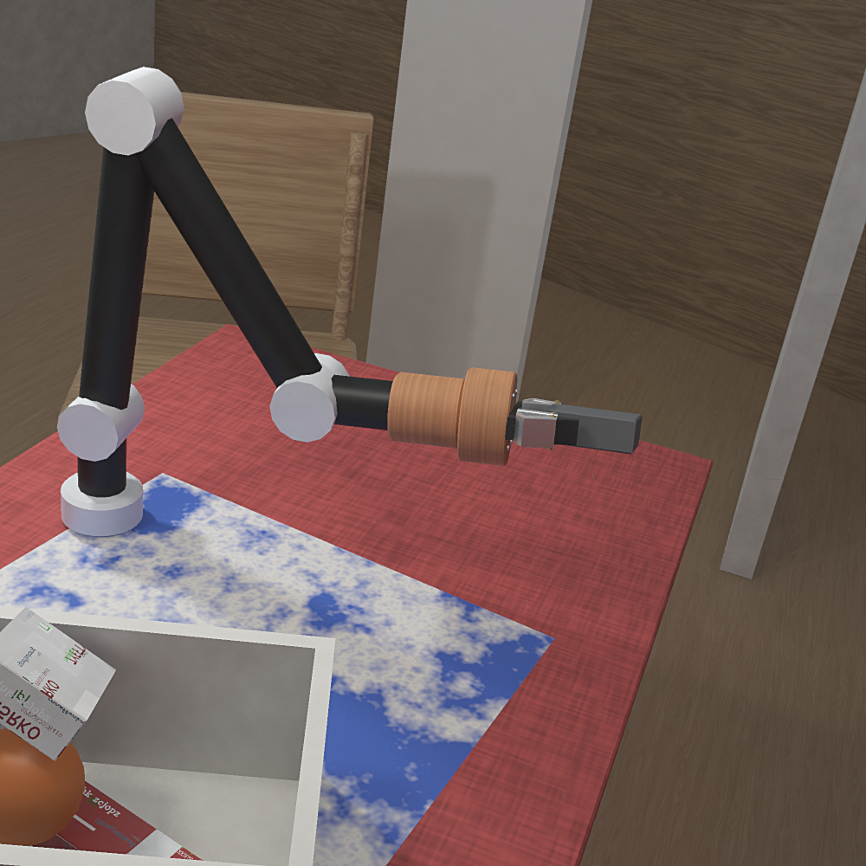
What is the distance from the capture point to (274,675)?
74.6 cm

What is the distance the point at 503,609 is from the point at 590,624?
7.7cm

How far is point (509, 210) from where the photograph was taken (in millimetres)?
2415

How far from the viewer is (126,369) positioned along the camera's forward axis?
3.155 ft

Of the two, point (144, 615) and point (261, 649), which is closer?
point (261, 649)

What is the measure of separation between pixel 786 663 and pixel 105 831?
1.669m

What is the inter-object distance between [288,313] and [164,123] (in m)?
0.175

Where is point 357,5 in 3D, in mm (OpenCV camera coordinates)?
(-265, -1492, 3977)

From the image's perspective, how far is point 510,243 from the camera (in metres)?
2.444

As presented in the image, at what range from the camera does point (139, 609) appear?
0.937 metres

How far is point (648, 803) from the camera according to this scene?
174.8cm

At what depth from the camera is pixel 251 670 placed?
744mm

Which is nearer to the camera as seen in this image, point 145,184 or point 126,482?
point 145,184

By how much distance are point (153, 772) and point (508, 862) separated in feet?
0.815

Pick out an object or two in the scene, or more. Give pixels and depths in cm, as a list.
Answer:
- block [603, 428]: 89.8 cm

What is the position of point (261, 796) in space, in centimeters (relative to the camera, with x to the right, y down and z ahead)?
(-11.6, 24.7, 77.4)

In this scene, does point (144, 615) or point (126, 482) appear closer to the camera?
point (144, 615)

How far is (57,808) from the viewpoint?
64.3 cm
